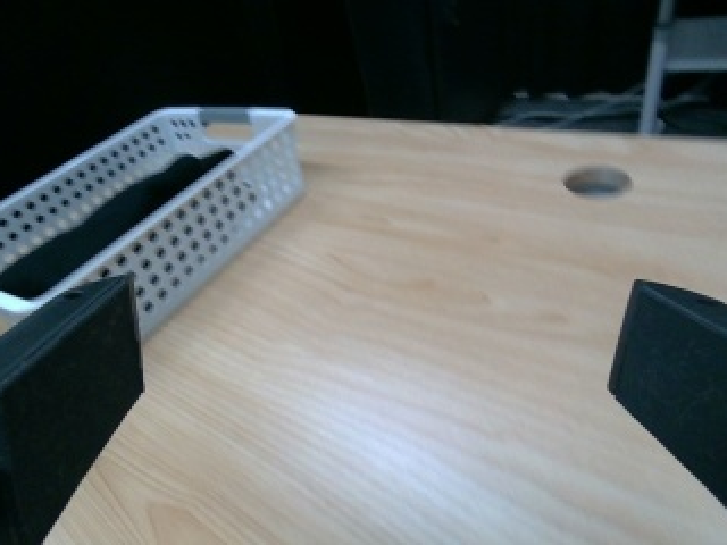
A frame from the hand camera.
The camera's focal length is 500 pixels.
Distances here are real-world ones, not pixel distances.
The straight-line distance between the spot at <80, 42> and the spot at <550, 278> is 124cm.
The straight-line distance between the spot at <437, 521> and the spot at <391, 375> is 9cm.
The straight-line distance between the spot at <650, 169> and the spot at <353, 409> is 32cm.
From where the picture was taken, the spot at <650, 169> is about 43cm away.
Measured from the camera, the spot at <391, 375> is 31cm away.
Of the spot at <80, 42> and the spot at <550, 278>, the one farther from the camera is the spot at <80, 42>.
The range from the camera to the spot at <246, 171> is 42cm.
